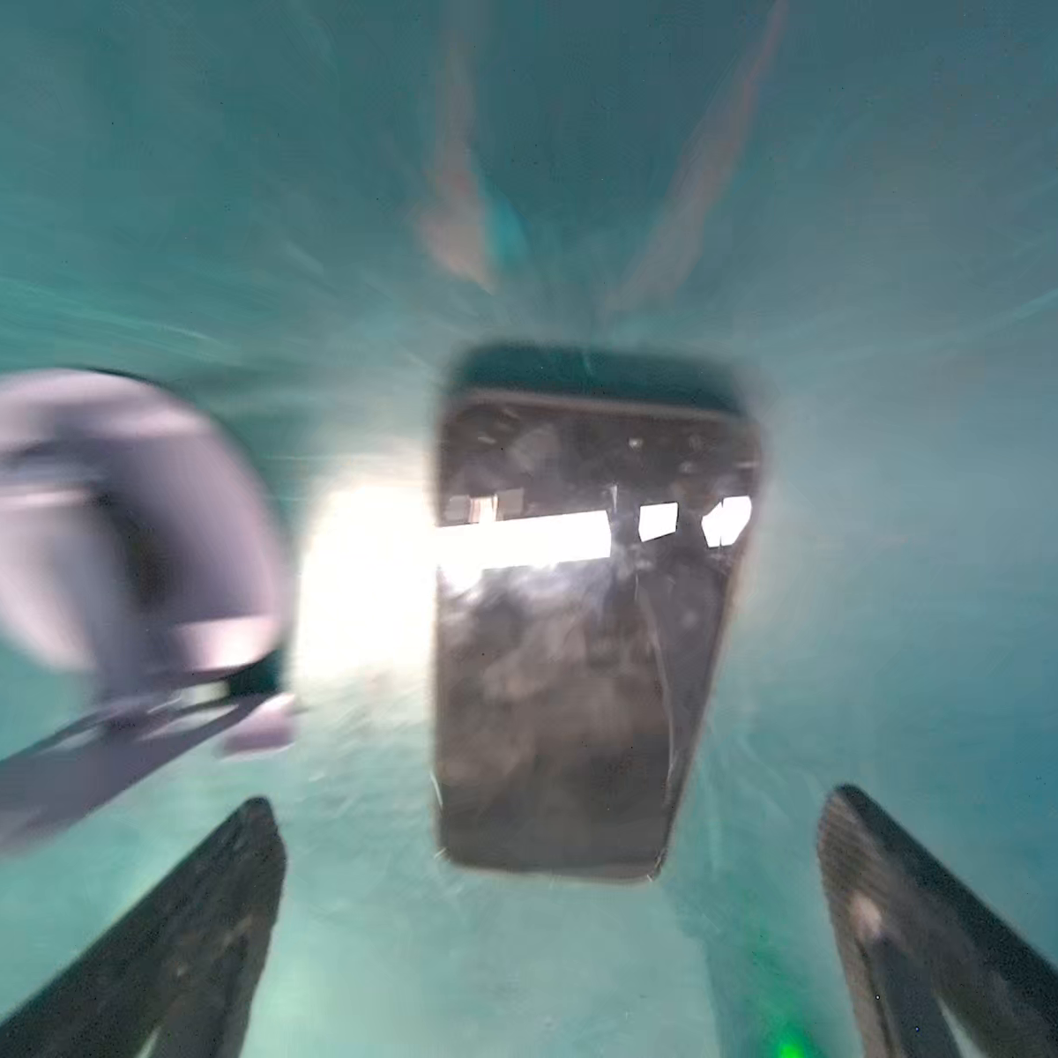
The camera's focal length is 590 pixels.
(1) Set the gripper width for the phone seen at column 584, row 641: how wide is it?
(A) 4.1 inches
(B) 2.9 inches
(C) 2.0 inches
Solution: (B) 2.9 inches
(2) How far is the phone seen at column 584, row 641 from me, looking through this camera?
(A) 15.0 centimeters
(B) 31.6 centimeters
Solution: (A) 15.0 centimeters
